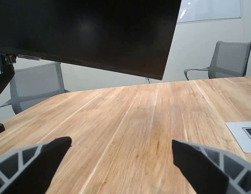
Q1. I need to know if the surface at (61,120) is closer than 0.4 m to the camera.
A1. nope

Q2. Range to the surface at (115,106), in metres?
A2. 0.586 m

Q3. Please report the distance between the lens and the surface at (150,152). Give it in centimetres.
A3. 30.9 cm

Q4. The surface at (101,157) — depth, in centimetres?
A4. 31.2 cm

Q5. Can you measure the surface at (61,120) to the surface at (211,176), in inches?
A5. 20.2 in

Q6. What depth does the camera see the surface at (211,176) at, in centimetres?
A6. 7.4 cm

